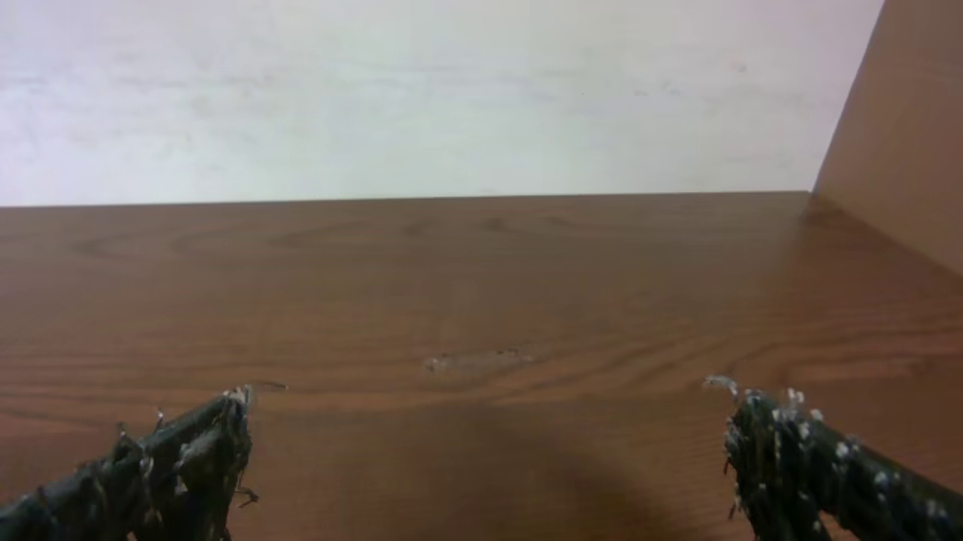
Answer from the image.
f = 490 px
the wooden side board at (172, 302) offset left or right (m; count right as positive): -0.267
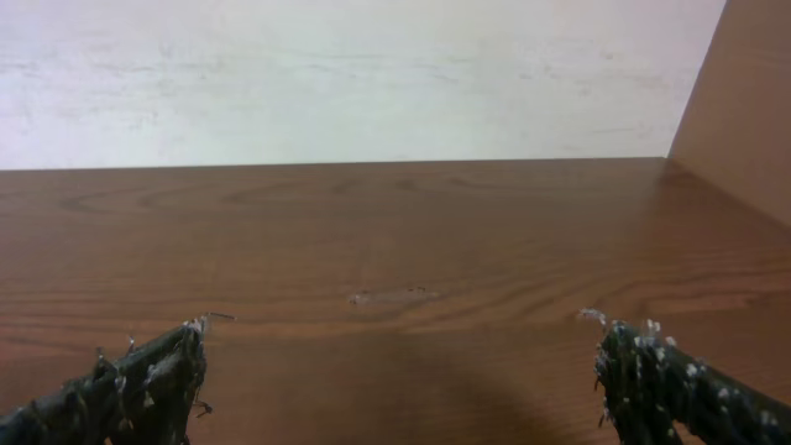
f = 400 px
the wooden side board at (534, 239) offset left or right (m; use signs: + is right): 0.160
